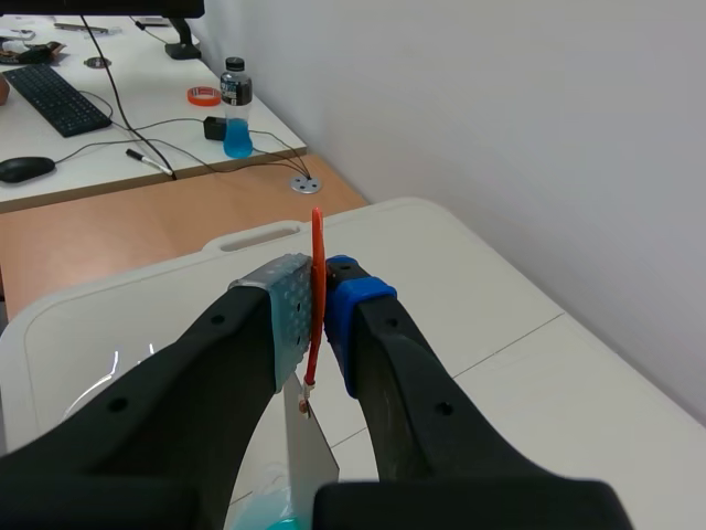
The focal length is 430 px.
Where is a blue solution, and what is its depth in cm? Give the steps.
Pixel: (236, 144)
Opposite edges: (238, 119), (238, 158)
Span in the image = 158 - 119 = 39 px
Actual span ≈ 9.0 cm
Distance = focal length · actual span / span in the image = 430 · 9.0 / 39 = 99.2 cm
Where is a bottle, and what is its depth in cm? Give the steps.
Pixel: (236, 83)
Opposite edges: (236, 57), (236, 157)
Span in the image = 157 - 57 = 100 px
Actual span ≈ 22.5 cm
Distance = focal length · actual span / span in the image = 430 · 22.5 / 100 = 96.8 cm
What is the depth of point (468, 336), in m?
0.466
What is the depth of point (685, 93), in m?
0.453
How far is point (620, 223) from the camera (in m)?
0.550
